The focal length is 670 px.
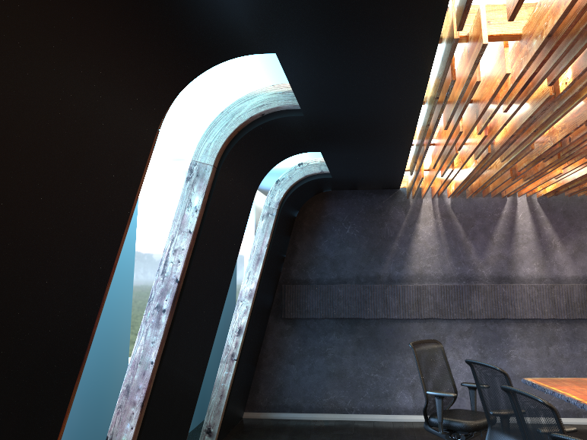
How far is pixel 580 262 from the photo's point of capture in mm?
9341

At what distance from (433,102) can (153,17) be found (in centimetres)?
205

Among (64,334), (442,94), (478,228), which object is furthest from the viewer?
(478,228)

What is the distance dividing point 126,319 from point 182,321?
1595mm

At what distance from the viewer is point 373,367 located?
31.4 feet

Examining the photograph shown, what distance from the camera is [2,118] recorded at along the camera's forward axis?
7.31ft

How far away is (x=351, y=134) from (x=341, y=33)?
8.20 feet

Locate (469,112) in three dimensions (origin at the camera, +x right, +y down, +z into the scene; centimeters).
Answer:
(133, -81, 498)

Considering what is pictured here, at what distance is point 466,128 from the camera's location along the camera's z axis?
17.0ft

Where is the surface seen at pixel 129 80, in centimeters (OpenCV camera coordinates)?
(-76, -64, 304)

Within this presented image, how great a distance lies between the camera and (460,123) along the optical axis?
16.6ft

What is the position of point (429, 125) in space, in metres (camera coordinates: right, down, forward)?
(1.09, -0.74, 5.25)

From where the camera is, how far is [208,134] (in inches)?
196

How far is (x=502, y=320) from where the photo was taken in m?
9.41

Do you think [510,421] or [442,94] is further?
[510,421]

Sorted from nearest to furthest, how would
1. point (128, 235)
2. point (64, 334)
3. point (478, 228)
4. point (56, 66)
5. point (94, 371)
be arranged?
1. point (56, 66)
2. point (64, 334)
3. point (94, 371)
4. point (128, 235)
5. point (478, 228)

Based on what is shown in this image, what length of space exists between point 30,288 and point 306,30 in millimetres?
1693

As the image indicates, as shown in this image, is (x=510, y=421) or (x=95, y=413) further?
(x=95, y=413)

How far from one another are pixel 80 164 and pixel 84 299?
779mm

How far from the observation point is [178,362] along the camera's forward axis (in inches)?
214

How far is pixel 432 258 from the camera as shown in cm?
959

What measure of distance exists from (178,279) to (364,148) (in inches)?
92.4

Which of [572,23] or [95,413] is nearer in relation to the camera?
[572,23]
